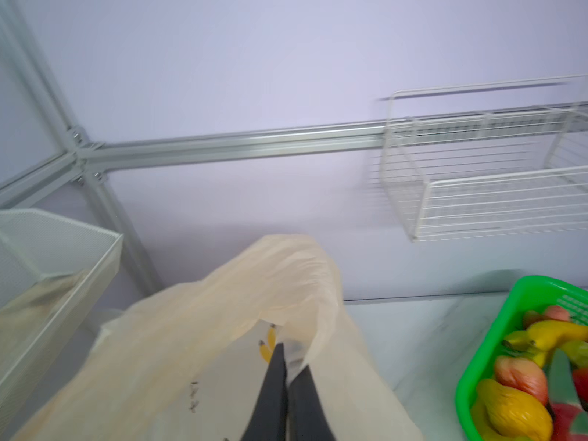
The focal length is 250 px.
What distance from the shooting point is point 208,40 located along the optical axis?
0.320 meters

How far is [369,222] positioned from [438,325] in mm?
265

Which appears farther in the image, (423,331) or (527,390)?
(423,331)

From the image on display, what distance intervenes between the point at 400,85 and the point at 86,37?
425 millimetres

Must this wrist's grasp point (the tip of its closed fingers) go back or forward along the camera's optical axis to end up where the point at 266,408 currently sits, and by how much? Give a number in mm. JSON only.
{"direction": "back", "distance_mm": 30}

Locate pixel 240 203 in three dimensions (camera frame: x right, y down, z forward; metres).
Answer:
(-0.101, -0.030, 0.466)

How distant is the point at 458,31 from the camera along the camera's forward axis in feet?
1.037

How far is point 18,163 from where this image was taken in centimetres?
31.8

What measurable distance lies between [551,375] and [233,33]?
63.4cm

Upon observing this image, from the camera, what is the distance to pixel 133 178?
1.428ft

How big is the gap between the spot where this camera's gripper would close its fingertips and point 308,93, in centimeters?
34.2

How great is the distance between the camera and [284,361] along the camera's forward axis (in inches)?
3.25

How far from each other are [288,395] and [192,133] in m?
0.389

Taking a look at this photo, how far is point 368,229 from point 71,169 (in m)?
0.518

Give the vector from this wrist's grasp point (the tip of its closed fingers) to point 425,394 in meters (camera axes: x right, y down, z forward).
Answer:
(0.233, 0.236, 0.348)

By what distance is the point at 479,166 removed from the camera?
1.393ft

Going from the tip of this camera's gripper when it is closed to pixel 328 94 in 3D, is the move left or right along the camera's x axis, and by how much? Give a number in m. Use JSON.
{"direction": "right", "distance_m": 0.051}

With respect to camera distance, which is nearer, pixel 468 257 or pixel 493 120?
pixel 493 120

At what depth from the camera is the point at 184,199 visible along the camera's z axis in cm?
46.1

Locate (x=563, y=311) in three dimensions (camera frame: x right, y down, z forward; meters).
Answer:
(0.500, 0.158, 0.469)

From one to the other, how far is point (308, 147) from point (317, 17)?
15.1 cm

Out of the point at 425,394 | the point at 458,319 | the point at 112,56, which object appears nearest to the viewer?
the point at 112,56

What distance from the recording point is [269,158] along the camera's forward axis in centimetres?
41.8

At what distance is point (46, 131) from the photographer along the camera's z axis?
1.175ft

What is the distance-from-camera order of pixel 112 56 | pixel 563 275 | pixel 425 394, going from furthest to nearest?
pixel 563 275
pixel 425 394
pixel 112 56

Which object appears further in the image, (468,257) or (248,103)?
(468,257)

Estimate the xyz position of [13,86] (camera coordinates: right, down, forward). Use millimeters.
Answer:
(-370, -164, 318)
